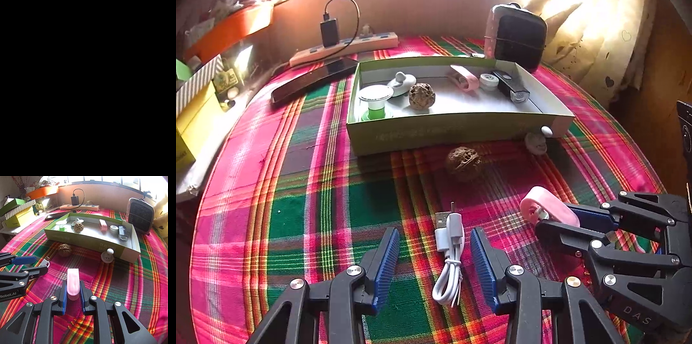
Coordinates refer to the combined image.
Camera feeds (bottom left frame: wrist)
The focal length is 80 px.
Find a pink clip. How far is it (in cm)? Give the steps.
Location: (73, 282)
Opposite edges: (73, 268), (73, 300)
Size in the image = 300 − 268 = 32 px
Actual size ≈ 4.8 cm
Depth = focal length × actual size / size in the image = 80 × 4.8 / 32 = 12.0 cm
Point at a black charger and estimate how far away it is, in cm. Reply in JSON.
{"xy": [75, 200], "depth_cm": 39.2}
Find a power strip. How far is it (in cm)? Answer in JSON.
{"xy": [79, 207], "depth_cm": 40.2}
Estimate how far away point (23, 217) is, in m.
0.389
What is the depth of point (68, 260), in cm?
16.9
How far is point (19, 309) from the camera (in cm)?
10.7
